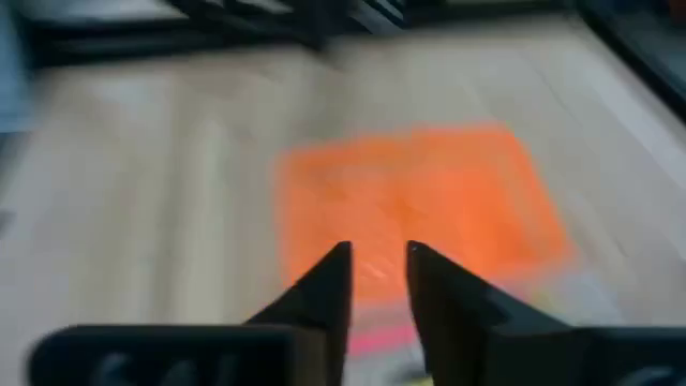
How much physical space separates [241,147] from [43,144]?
199 millimetres

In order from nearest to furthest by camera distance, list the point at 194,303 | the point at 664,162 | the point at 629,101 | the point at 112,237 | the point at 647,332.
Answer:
the point at 647,332 → the point at 194,303 → the point at 112,237 → the point at 664,162 → the point at 629,101

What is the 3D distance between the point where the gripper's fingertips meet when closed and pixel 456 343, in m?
0.043

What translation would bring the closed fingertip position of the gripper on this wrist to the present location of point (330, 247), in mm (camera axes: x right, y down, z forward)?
(-23, 24, 171)

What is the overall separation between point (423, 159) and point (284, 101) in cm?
16.1

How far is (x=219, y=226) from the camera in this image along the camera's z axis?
0.294 metres

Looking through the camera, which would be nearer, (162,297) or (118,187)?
(162,297)

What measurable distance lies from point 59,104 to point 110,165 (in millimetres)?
118

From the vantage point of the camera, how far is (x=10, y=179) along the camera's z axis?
0.321 meters

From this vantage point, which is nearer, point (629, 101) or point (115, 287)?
point (115, 287)

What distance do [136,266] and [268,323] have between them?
0.269 m

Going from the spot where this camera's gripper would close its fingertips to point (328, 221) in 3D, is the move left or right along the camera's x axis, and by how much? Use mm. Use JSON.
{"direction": "left", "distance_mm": 25}

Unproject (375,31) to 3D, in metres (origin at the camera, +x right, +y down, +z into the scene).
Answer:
(0.037, -0.201, 0.429)

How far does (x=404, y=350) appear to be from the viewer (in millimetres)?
239

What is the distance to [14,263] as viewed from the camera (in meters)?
0.278

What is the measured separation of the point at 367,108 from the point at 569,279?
0.778ft

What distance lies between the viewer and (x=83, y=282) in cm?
26.9

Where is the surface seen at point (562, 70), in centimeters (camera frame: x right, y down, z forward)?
(24.8, -14.2, 39.5)

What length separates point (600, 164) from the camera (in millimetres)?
326

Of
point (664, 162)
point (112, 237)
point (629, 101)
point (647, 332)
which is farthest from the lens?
point (629, 101)

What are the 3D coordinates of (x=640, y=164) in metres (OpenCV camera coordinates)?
(0.278, -0.028, 0.325)

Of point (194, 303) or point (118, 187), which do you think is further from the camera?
point (118, 187)

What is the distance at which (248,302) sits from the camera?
0.854 feet

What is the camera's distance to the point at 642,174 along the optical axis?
1.047 feet

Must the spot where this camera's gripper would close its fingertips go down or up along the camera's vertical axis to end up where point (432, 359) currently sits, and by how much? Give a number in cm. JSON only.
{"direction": "down", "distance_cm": 2.1}

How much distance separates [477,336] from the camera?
0.199 ft

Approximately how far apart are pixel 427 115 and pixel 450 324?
31.3 cm
